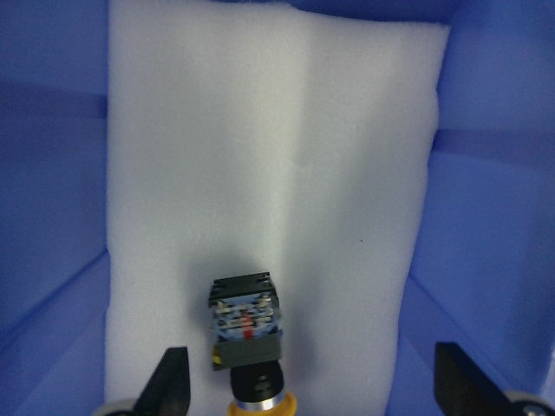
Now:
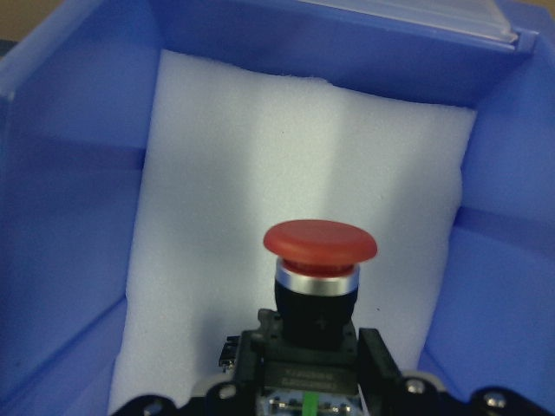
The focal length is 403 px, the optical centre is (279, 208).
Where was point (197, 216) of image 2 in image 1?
[169, 162]
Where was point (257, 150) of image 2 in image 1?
[224, 87]
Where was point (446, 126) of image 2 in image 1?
[419, 45]
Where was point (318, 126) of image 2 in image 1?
[286, 55]
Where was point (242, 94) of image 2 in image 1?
[202, 27]
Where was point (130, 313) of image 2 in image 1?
[114, 266]
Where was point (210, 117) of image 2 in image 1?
[170, 55]
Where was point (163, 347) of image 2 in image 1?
[151, 296]
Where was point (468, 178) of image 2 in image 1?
[445, 99]
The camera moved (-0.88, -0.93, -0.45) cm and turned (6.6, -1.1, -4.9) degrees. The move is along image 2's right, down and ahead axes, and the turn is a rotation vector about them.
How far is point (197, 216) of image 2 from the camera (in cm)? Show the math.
In image 1: (169, 162)
Lens distortion: small
With the camera's turn undone = (169, 162) rotated by (-6.6, 1.1, 4.9) degrees = (180, 200)
Shift in x = 180 - 197 = -17 px
Pixels from centre = 180 - 279 = -99 px
Depth = (focal length * move right - pixels from centre * move ahead) / shift = (403 * (-0.88) - (-99) * (-0.45)) / (-17) = (-354.64 - 44.55) / (-17) = -399.19 / (-17) = 23.5 cm
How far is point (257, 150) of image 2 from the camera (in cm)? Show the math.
In image 1: (224, 87)
Lens distortion: small
With the camera's turn undone = (224, 87) rotated by (-6.6, 1.1, 4.9) degrees = (242, 133)
Shift in y = 133 - 150 = -17 px
Pixels from centre = 133 - 208 = -75 px
Depth = (focal length * move down - pixels from centre * move ahead) / shift = (403 * (-0.93) - (-75) * (-0.45)) / (-17) = (-374.79 - 33.75) / (-17) = -408.54 / (-17) = 24.0 cm
